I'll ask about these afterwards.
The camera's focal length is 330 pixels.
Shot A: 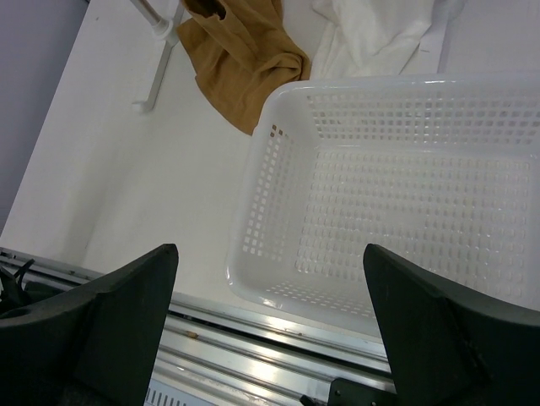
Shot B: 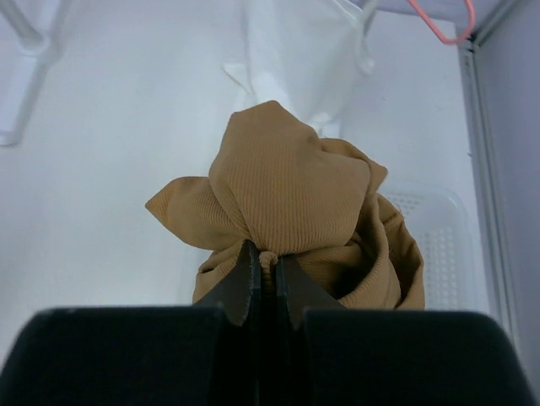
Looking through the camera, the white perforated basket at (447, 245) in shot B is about 0.439 m away.
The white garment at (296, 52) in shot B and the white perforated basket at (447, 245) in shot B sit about 0.338 m from each other.
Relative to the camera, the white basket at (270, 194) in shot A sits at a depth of 0.415 m.
